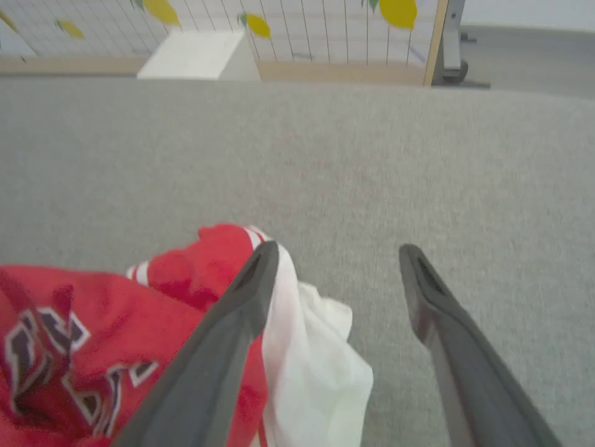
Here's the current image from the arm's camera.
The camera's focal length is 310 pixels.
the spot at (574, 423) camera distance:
13.4 cm
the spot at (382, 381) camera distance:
16.0 cm
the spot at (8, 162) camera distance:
30.8 cm
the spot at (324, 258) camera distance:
20.1 cm
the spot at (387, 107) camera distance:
27.3 cm
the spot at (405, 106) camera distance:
27.1 cm
